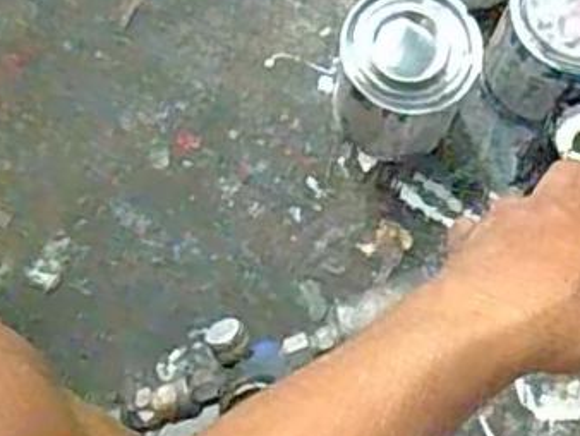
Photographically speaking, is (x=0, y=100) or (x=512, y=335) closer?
(x=512, y=335)

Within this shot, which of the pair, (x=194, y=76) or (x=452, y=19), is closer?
(x=452, y=19)

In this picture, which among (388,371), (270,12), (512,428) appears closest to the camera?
(388,371)

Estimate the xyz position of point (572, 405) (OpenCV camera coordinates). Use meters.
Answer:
(0.231, 0.153, 0.804)

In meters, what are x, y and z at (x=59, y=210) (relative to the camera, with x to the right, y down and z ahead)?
(-0.198, -0.007, 0.835)

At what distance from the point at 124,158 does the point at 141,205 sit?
44 millimetres

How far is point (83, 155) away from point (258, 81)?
167 mm

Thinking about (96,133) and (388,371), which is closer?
(388,371)

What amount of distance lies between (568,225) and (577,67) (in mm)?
337

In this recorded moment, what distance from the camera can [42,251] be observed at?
0.825 m

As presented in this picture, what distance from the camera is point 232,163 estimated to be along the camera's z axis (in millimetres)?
845

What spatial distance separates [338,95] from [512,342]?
0.508m

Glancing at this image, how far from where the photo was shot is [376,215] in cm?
83.5

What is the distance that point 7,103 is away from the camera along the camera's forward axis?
85.1 cm

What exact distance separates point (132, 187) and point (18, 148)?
0.107m

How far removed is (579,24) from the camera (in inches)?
28.85

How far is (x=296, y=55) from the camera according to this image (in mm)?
864

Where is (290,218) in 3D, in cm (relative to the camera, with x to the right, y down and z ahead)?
(0.1, 0.0, 83.0)

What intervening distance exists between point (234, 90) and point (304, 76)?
64 mm

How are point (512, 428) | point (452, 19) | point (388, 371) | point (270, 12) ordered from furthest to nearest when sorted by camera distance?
point (270, 12), point (512, 428), point (452, 19), point (388, 371)

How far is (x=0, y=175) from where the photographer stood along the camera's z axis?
840 mm

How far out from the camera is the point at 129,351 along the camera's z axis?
800mm

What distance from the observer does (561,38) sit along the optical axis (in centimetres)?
72.8
